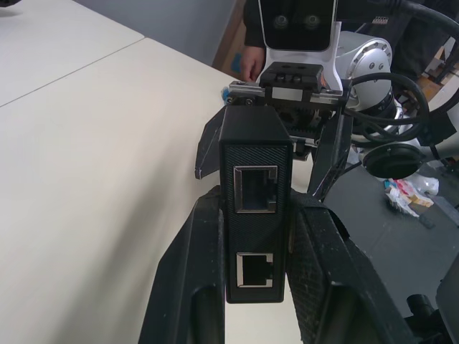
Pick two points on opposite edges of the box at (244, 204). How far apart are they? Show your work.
Real span ~ 1.9 cm
Opposite edges: (221, 204), (287, 204)
Span in the image = 287 - 221 = 66 px
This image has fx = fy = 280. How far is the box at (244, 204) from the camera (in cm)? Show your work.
Depth = focal length * real span / span in the image = 280 * 1.9 / 66 = 8.1 cm
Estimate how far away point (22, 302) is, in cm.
17.3
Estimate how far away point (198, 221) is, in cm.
7.3
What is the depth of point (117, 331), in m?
0.186
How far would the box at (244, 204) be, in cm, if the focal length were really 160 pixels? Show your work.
Depth = focal length * real span / span in the image = 160 * 1.9 / 66 = 4.6 cm
